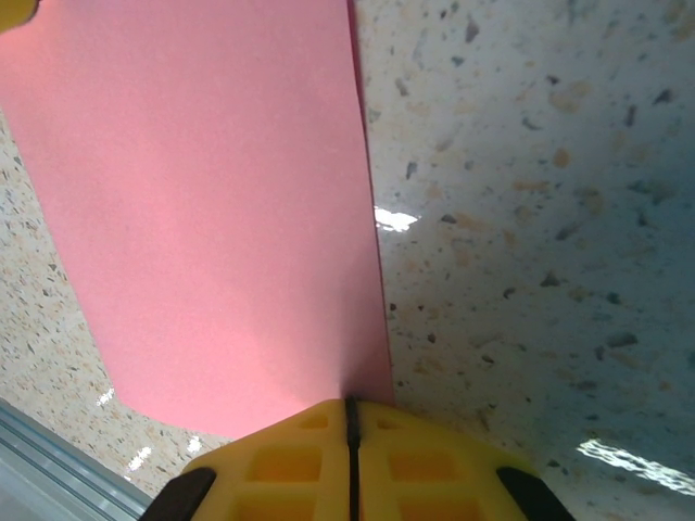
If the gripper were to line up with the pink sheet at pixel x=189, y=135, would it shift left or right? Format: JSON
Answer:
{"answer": "left"}
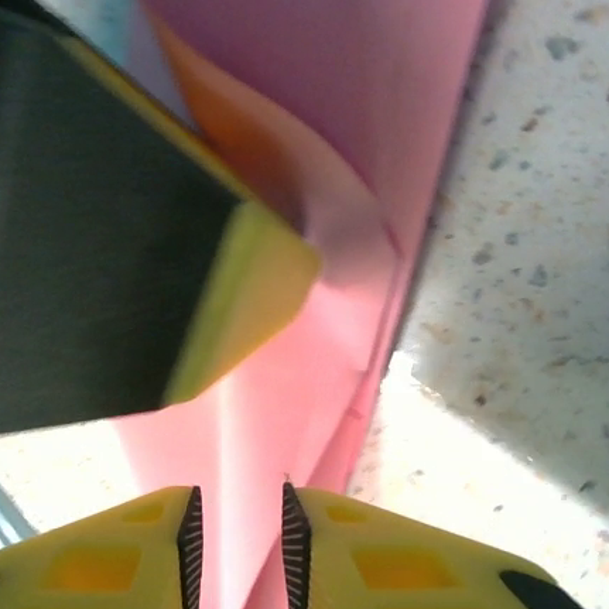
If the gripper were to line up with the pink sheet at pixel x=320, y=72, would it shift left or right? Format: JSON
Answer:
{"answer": "right"}
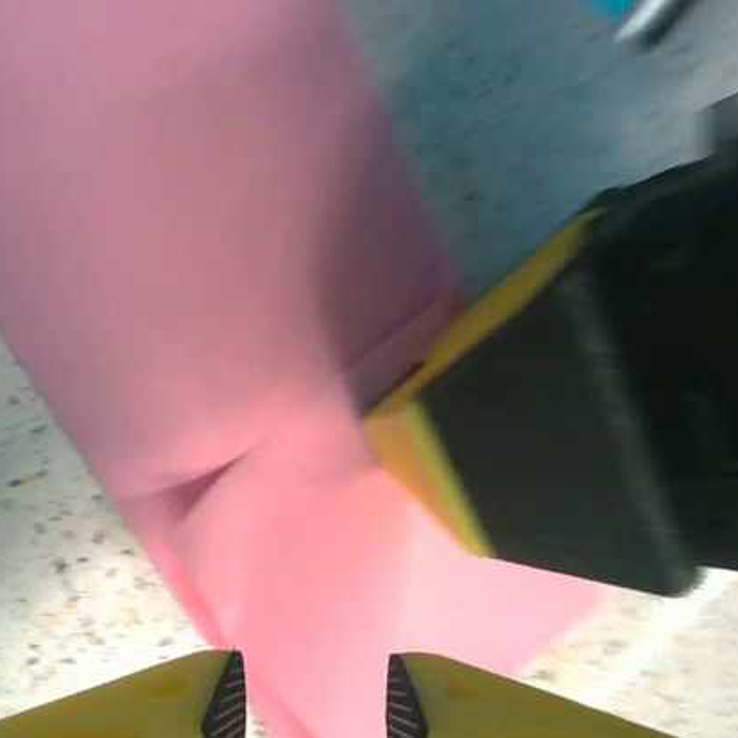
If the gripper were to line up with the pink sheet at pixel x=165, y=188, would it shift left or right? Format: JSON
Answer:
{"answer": "left"}
